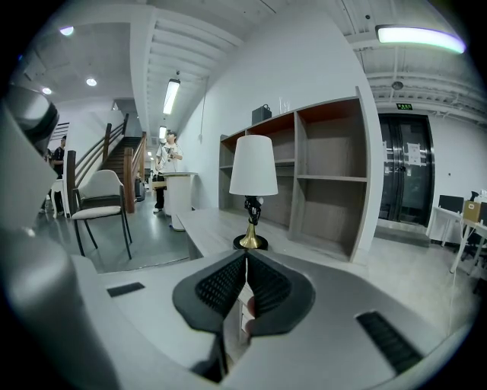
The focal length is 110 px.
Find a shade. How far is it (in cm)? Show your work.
Position in the image: (254, 167)
Endpoints: (233, 165), (274, 165)
Span in pixels = 274 - 233 = 41 px
Actual span ≈ 11.5 cm
Depth = focal length × actual span / span in pixels = 110 × 11.5 / 41 = 30.9 cm
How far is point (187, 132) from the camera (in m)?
2.251
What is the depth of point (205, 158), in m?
1.485
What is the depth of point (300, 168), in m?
0.437
